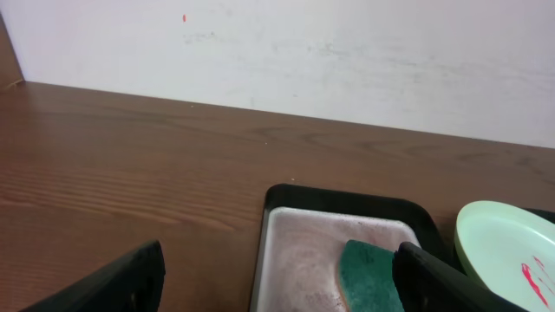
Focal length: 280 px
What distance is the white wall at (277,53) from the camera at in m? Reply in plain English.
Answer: The distance between the lens and the white wall at (277,53) is 0.545 metres.
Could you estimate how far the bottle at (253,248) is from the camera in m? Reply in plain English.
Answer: I can't find the bottle in this picture.
